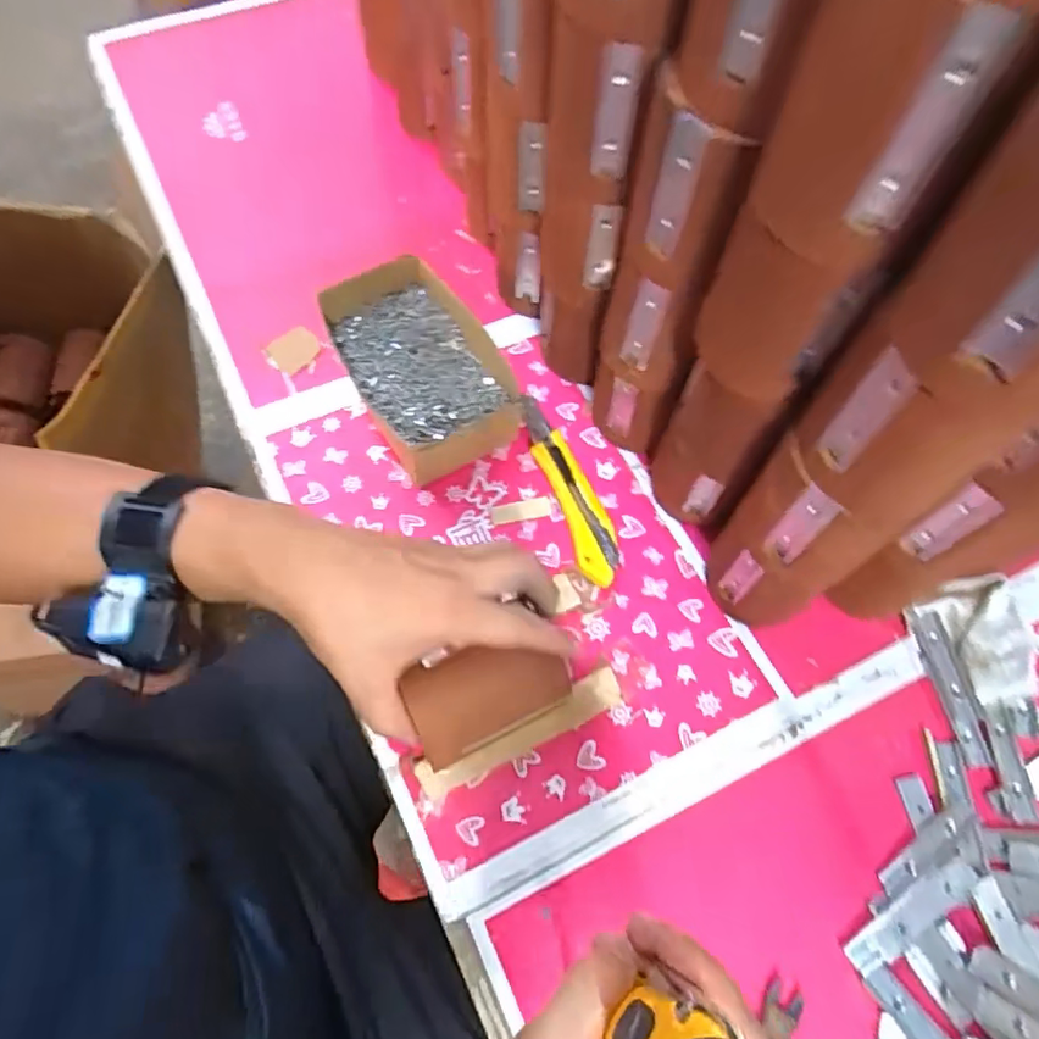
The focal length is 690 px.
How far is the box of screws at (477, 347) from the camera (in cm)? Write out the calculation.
Opposite edges: (371, 268), (472, 463)
Physical span ≈ 18.3 cm
Span in pixels = √((472 − 371)² + (463 − 268)²) = 220 px
Distance from the camera = focal length × physical span ÷ span in pixels = 690 × 18.3 ÷ 220 = 57.4 cm
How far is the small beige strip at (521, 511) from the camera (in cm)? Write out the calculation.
Opposite edges: (489, 518), (552, 504)
Physical span ≈ 5.2 cm
Span in pixels = √((552 − 489)² + (518 − 504)²) = 65 px
Distance from the camera = focal length × physical span ÷ span in pixels = 690 × 5.2 ÷ 65 = 55.2 cm
